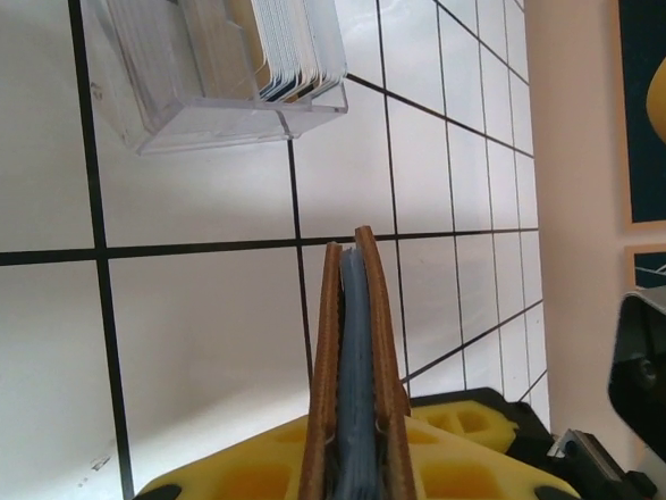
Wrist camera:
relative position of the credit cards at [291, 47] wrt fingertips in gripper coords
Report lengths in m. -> To bring the fingertips to the credit cards at [291, 47], the gripper must move 0.020 meters left, 0.073 meters up and 0.081 meters forward.
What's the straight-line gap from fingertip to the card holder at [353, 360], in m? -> The Euclidean distance from the gripper fingertips to the card holder at [353, 360] is 0.027 meters.
